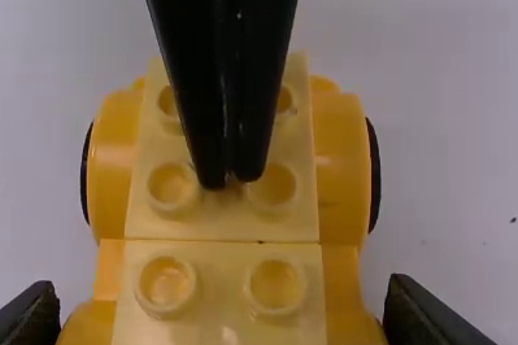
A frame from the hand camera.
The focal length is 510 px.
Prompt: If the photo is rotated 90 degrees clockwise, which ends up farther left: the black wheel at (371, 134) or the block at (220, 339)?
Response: the block

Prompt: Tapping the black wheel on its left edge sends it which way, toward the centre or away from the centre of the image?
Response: away from the centre

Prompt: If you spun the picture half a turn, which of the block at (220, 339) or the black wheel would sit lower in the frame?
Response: the black wheel

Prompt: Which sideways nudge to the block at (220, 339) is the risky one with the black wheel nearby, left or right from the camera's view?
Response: right

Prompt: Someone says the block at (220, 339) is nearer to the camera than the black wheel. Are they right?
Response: yes

